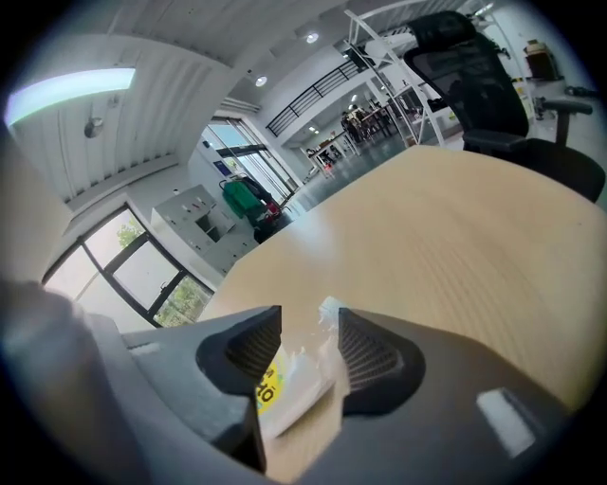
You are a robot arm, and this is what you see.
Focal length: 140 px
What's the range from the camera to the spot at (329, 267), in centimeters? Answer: about 22.6 centimeters
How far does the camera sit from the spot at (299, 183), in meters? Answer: about 4.957 meters
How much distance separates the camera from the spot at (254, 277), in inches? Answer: about 16.3 inches
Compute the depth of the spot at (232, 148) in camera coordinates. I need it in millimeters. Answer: about 3472 millimeters
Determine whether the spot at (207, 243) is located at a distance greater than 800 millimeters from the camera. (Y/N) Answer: Y
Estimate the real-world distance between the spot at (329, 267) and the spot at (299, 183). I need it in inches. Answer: about 204.6 inches
